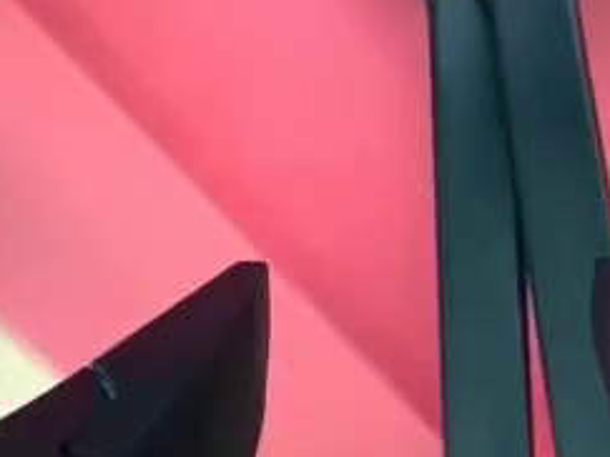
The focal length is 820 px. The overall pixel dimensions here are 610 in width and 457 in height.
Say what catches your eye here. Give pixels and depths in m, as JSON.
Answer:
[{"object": "pink bin", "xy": [199, 43], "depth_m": 0.203}]

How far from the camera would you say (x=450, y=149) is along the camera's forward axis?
147mm

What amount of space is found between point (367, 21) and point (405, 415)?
0.12 metres

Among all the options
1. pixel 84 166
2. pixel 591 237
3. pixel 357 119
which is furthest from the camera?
pixel 84 166

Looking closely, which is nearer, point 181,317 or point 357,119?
point 181,317

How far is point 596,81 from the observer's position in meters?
0.18

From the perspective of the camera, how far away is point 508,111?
0.468 feet

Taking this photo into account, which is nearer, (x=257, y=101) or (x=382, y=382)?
(x=257, y=101)

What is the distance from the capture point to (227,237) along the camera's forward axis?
233mm

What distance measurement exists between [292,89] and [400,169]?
0.111 feet

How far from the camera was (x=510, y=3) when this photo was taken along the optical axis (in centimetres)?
14.7

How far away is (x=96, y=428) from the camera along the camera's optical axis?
0.07 metres

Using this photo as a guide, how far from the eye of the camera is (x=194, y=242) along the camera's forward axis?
0.24m

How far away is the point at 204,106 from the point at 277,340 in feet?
0.25

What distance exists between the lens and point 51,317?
0.874 ft

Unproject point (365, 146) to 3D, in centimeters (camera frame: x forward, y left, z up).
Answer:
(20.7, -1.6, 2.1)

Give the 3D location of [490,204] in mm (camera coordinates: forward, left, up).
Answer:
(143, -33, 4)
